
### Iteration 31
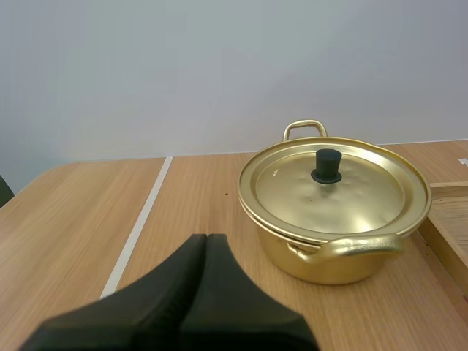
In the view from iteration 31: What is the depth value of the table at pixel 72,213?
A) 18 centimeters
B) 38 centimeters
B

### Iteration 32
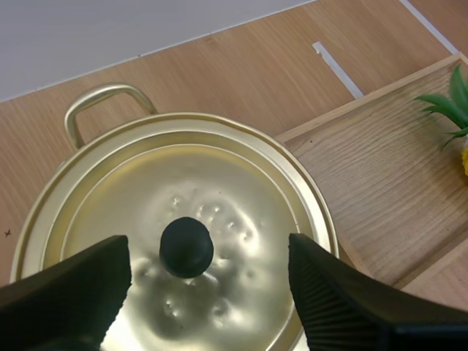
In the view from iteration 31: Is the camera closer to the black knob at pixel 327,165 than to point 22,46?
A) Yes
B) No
A
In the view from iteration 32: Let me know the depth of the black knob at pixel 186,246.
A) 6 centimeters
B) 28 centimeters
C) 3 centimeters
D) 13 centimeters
D

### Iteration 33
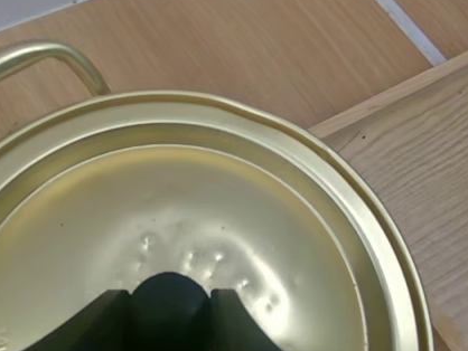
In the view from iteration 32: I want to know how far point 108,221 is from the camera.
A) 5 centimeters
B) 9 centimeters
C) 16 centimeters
C

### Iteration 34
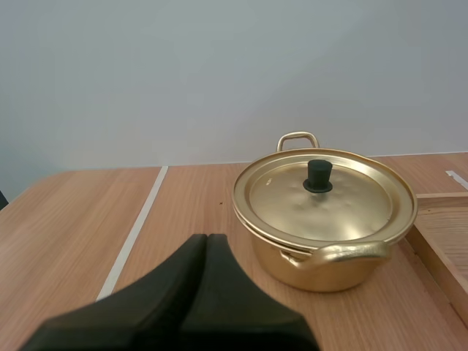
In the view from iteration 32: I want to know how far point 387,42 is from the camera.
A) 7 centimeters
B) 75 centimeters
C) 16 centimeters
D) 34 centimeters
D
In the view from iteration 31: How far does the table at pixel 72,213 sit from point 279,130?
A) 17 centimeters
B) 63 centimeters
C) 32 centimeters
C
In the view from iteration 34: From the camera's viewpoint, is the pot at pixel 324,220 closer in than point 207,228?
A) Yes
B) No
A
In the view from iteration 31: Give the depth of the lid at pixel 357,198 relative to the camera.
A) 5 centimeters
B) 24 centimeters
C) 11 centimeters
B
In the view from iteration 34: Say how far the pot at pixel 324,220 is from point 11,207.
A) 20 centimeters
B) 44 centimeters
B
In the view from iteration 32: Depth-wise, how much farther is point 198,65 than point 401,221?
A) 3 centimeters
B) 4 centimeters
B
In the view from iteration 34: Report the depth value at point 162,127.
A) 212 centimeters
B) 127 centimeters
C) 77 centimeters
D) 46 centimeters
D
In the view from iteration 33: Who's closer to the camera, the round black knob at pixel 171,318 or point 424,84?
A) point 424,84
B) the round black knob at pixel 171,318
B
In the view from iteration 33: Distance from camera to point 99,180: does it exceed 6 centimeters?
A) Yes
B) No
A
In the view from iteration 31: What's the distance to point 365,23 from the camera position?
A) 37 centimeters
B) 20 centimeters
A
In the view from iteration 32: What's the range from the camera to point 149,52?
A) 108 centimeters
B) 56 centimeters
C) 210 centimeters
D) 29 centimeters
D
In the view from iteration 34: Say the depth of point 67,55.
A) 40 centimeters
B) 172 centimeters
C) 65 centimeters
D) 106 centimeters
A
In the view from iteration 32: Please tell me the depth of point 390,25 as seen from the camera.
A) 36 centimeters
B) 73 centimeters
A
